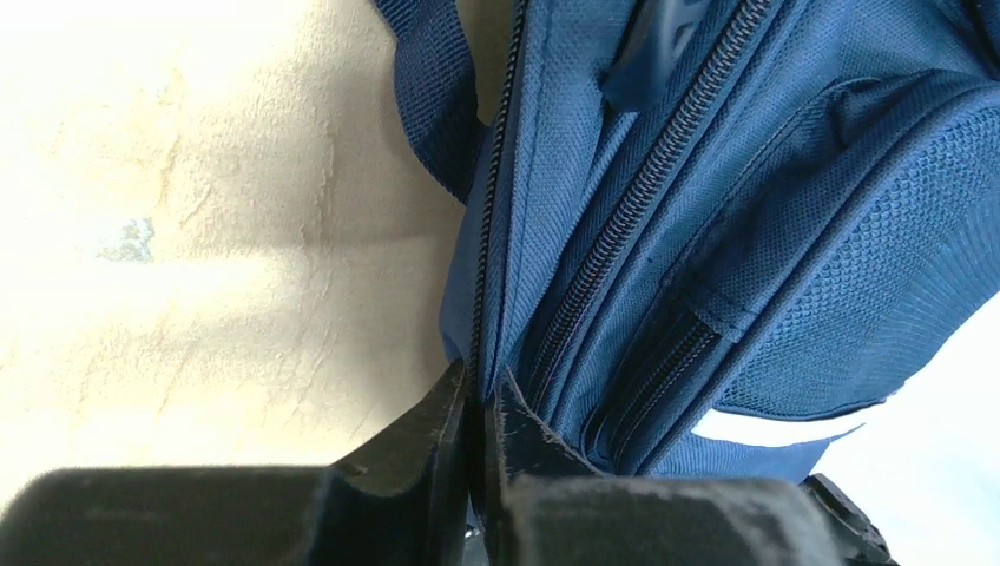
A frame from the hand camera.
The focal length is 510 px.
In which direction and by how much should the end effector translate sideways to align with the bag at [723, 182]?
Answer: Right by 0.071m.
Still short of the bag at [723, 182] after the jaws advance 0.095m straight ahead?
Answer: No.
